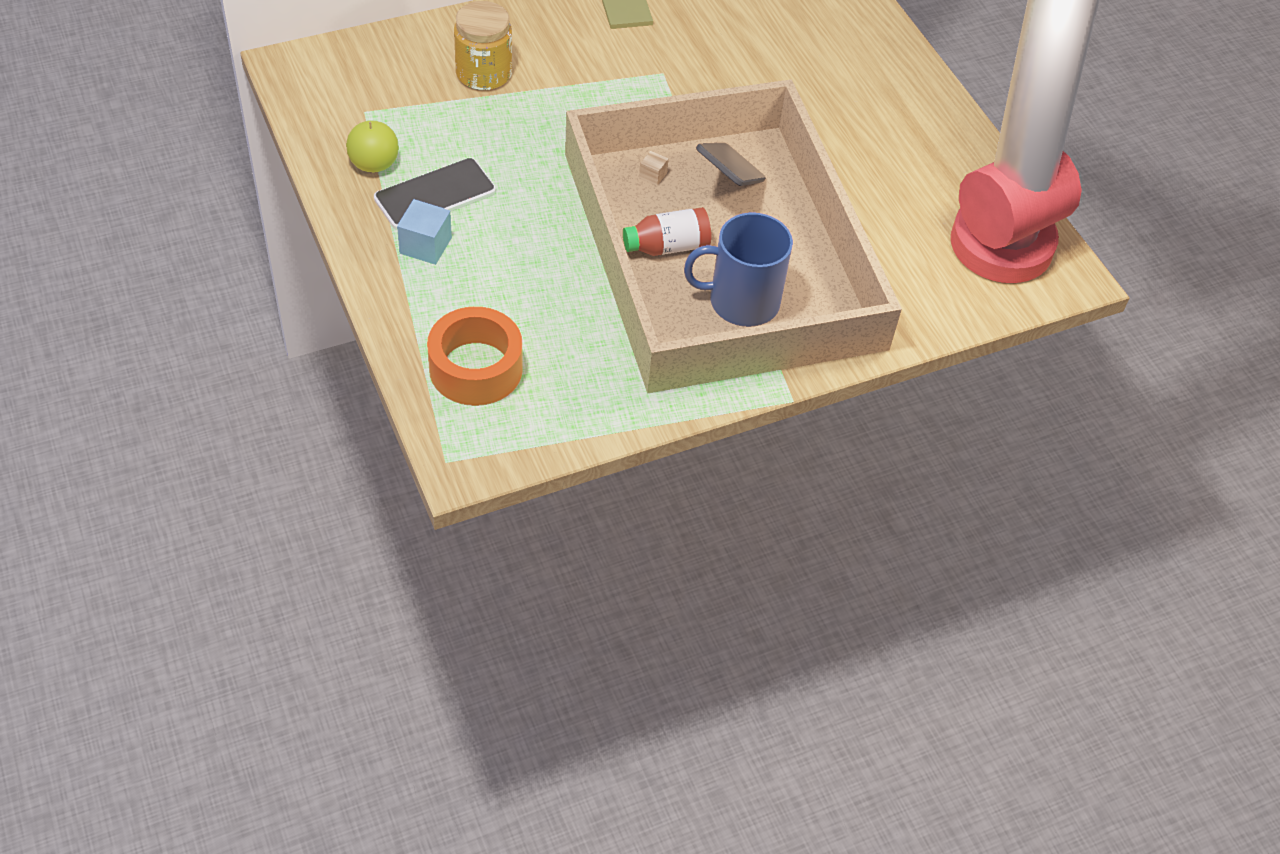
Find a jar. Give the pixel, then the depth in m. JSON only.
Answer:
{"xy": [483, 45], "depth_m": 2.045}

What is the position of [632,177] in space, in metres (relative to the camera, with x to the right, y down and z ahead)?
(-0.010, -0.319, 2.025)

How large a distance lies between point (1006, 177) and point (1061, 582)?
843 millimetres

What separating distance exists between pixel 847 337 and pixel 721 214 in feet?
0.871

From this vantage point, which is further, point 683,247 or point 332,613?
point 332,613

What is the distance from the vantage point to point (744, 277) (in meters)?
1.820

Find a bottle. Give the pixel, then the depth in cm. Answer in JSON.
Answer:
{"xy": [669, 232], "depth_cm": 191.1}

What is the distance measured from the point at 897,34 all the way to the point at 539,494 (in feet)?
3.014

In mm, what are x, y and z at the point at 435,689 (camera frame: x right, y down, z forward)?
(-297, 382, 2301)

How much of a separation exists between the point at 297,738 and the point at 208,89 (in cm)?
137.7

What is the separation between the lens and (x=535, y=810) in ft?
7.219

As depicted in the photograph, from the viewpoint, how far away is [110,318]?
2672 millimetres

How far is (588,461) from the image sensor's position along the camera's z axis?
176.0 cm

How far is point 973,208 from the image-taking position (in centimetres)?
192.4

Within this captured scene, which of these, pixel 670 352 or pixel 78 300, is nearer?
pixel 670 352

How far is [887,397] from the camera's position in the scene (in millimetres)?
2676

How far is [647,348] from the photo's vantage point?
1.779 meters

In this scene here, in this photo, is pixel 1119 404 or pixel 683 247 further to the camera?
pixel 1119 404

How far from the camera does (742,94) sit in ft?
6.659
